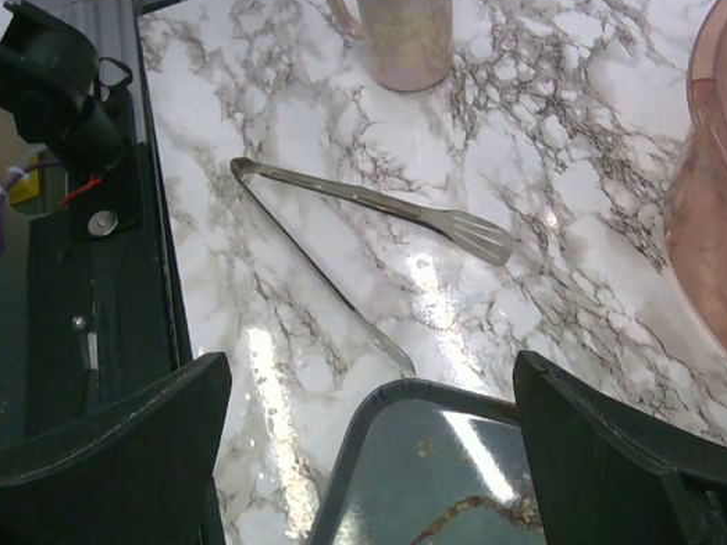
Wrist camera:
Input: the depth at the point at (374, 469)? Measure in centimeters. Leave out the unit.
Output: 37.9
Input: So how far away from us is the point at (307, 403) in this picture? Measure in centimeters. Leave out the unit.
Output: 41.7
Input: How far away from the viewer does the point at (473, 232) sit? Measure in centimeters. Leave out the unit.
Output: 46.1
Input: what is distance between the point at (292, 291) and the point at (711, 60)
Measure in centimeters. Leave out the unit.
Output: 33.6
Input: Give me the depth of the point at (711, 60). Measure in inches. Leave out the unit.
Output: 12.1
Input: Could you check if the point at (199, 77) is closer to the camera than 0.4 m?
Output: No.
